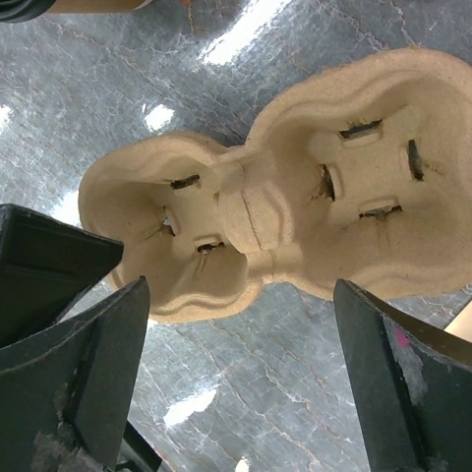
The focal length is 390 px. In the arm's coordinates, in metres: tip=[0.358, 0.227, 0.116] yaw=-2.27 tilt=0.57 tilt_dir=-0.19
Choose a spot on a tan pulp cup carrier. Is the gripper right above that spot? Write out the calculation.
Tan pulp cup carrier: at (369, 177)
Spot straight below the gripper: (269, 246)
Offset right in the image ≈ 0.044 m
Offset up in the image ≈ 0.029 m
Image right, in the arm's axes = (cos(yaw), sin(yaw)) = (cos(-2.27), sin(-2.27)) = (-0.644, -0.765)
Image up, in the arm's axes = (-sin(yaw), cos(yaw)) = (0.765, -0.644)
Move = offset right × image right + offset up × image up = 0.044 × (-0.644, -0.765) + 0.029 × (0.765, -0.644) = (-0.006, -0.052) m
Goal = tip + move = (0.358, 0.227) + (-0.006, -0.052) = (0.352, 0.175) m
Distance to move = √((-0.006)² + (-0.052)²) = 0.052 m
Lined up (within 0.02 m)? 0.052 ≥ 0.02, so no
